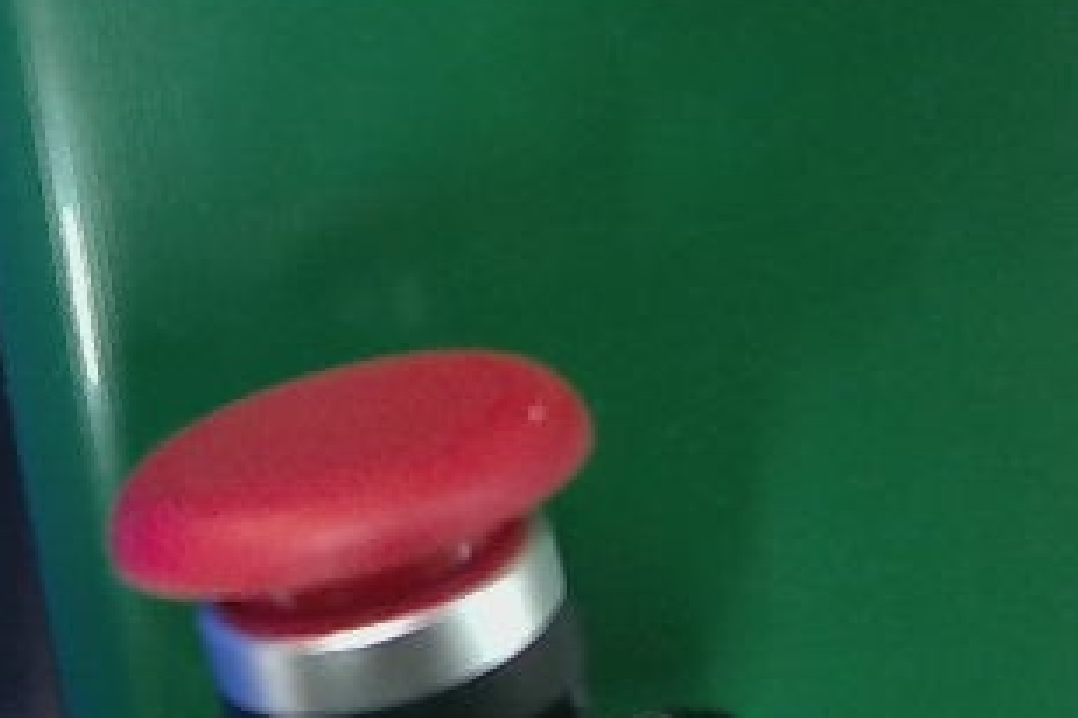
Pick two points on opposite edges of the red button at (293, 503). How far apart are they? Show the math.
Actual size ≈ 4.4 cm
Edge pixels: (118, 562), (583, 407)
Apparent size = √((583 - 118)² + (562 - 407)²) = 490 px
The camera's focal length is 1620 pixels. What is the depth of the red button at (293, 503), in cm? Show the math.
Distance = focal length × actual size / apparent size = 1620 × 4.4 / 490 = 14.5 cm
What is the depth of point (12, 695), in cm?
25.0
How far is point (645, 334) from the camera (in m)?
0.18
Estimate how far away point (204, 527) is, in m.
0.14
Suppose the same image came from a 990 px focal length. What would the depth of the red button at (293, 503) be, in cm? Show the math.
Distance = focal length × actual size / apparent size = 990 × 4.4 / 490 = 8.9 cm
